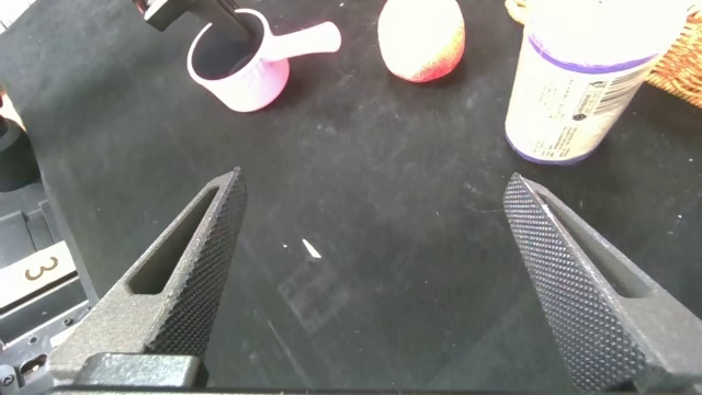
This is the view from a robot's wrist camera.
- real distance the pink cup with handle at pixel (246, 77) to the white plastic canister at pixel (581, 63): 10.1 inches
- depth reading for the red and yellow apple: 10.7 inches
